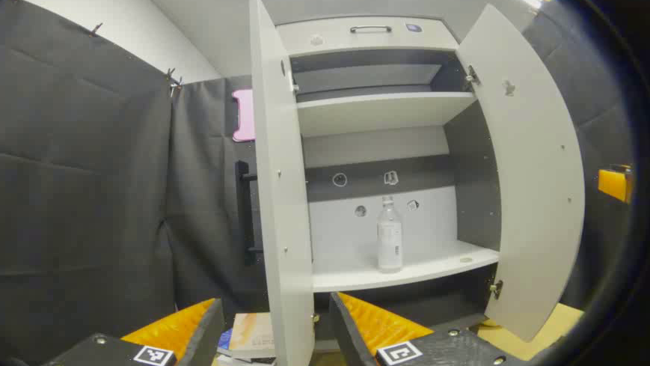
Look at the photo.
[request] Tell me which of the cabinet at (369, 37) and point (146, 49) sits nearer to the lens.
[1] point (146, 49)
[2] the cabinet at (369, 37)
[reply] [2] the cabinet at (369, 37)
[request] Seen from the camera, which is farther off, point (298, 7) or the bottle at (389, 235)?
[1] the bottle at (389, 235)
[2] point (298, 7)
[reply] [2] point (298, 7)
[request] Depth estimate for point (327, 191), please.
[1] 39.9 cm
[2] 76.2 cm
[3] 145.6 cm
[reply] [2] 76.2 cm
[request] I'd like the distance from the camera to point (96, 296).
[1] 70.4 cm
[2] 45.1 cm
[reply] [2] 45.1 cm
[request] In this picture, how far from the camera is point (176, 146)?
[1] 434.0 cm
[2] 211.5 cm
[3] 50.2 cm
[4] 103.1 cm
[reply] [4] 103.1 cm
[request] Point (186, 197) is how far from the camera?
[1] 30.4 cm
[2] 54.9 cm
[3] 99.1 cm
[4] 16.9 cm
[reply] [3] 99.1 cm
